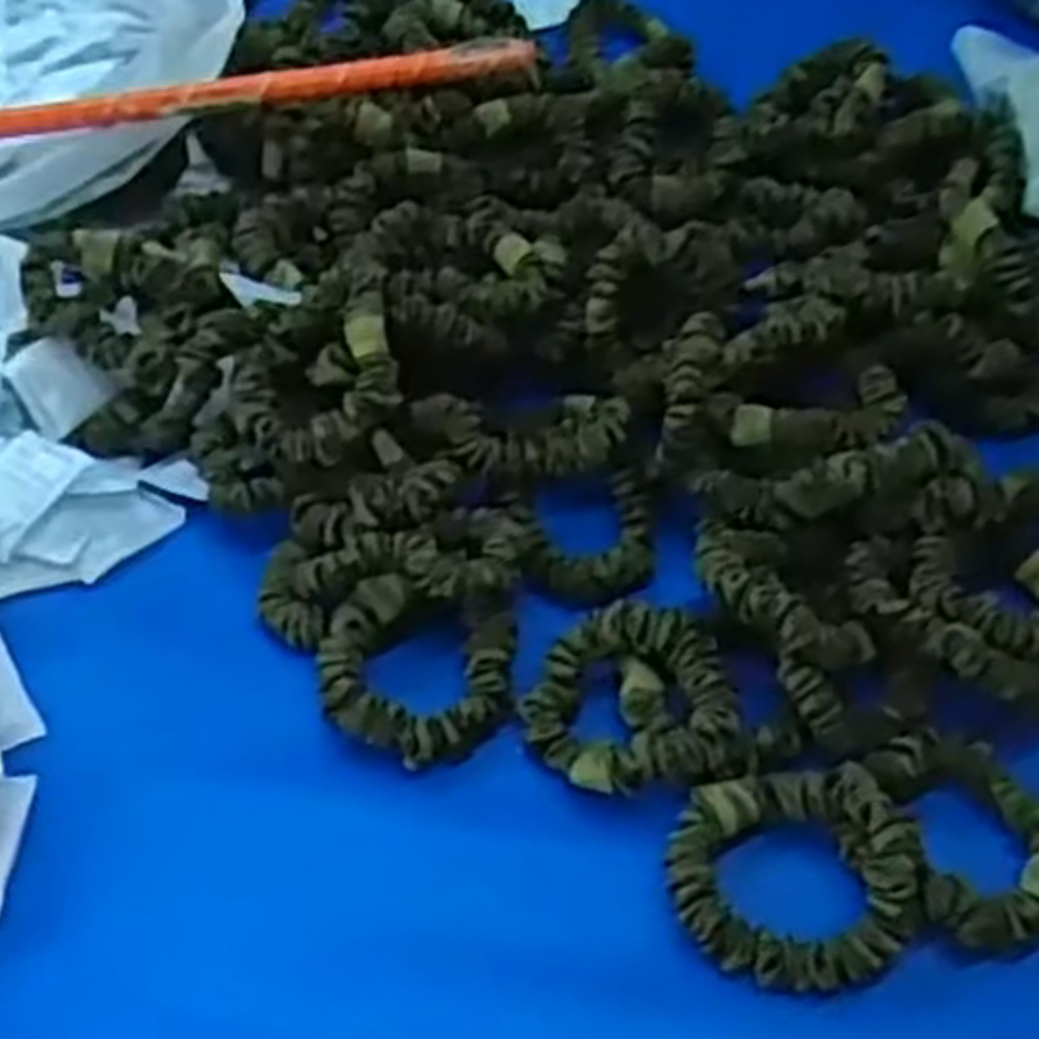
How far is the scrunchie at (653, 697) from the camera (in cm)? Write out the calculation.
Edges: (519, 704), (738, 704)
Actual size ≈ 6.7 cm
Size in the image = 738 - 519 = 219 px
Focal length ≈ 1460 px
Distance from the camera = focal length · actual size / size in the image = 1460 · 6.7 / 219 = 44.7 cm
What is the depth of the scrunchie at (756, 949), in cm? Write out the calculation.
Edges: (665, 871), (928, 871)
Actual size ≈ 7.3 cm
Size in the image = 928 - 665 = 263 px
Distance from the camera = focal length · actual size / size in the image = 1460 · 7.3 / 263 = 40.5 cm
